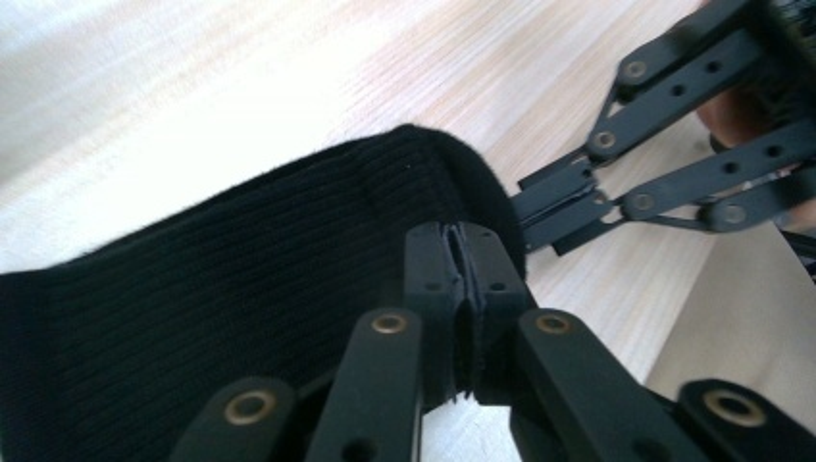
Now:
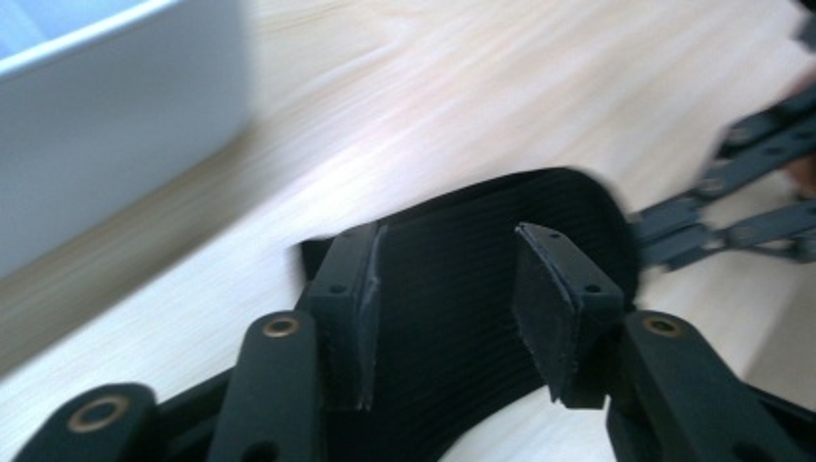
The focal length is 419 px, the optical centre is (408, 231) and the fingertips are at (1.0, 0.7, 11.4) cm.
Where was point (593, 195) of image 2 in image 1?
[460, 162]
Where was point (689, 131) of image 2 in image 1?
[595, 68]
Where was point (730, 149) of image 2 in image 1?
[627, 89]
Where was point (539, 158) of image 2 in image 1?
[401, 118]
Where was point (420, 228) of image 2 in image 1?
[205, 225]
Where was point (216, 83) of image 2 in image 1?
out of view
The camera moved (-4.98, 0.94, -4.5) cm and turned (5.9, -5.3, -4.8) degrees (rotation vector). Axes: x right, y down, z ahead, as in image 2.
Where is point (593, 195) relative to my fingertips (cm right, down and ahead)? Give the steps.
In image 1: (460, 162)
Lens distortion: small
With the camera's turn undone = (460, 162) rotated by (-5.9, 5.3, 4.8) degrees = (503, 211)
Parallax in x = 503 - 593 = -90 px
Pixels from centre = 503 - 408 = 95 px
Depth = (focal length * move right - pixels from centre * move ahead) / parallax = (419 * (-4.98) - 95 * (-4.5)) / (-90) = (-2086.62 - (-427.5)) / (-90) = -1659.12 / (-90) = 18.4 cm
Right of the camera = (x - centre x) * depth / focal length = (593 - 408) * 18.4 / 419 = 8.1 cm
Down from the camera = (y - centre y) * depth / focal length = (195 - 231) * 18.4 / 419 = -1.6 cm
From the fingertips = (right, down, depth) - fingertips = (8.1, -1.6, 18.4) - (1.0, 0.7, 11.4) = (7.1, -2.3, 7.0) cm
Between the fingers? no
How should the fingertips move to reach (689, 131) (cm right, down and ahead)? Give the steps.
In image 1: (595, 68)
Lens distortion: small
With the camera's turn undone = (595, 68) rotated by (-5.9, 5.3, 4.8) degrees = (648, 127)
Parallax in x = 648 - 689 = -41 px
Pixels from centre = 648 - 408 = 240 px
Depth = (focal length * move right - pixels from centre * move ahead) / parallax = (419 * (-4.98) - 240 * (-4.5)) / (-41) = (-2086.62 - (-1080)) / (-41) = -1006.62 / (-41) = 24.6 cm
Right of the camera ~ 16.7 cm
Down from the camera ~ -5.9 cm
From the fingertips = (right, down, depth) - fingertips = (16.7, -5.9, 24.6) - (1.0, 0.7, 11.4) = (15.7, -6.6, 13.2) cm
Between the fingers? no
